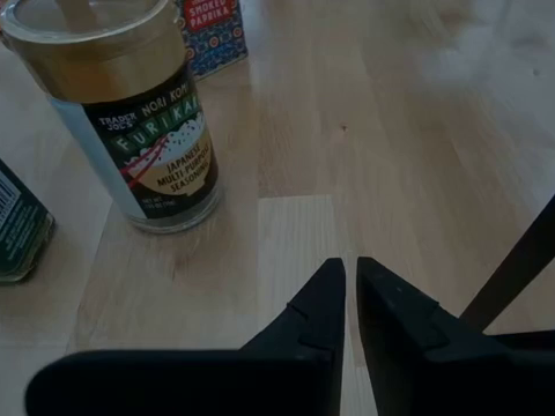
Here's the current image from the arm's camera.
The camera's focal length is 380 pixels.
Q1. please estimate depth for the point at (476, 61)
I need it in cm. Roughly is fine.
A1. approximately 31 cm

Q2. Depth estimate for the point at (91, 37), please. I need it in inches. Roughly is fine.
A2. approximately 5 in

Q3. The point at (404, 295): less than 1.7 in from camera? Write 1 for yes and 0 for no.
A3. 0

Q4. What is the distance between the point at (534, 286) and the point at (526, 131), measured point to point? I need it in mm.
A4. approximately 128 mm

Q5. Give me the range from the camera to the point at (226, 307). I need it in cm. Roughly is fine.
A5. approximately 19 cm

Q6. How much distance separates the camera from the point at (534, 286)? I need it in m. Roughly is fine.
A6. approximately 0.19 m

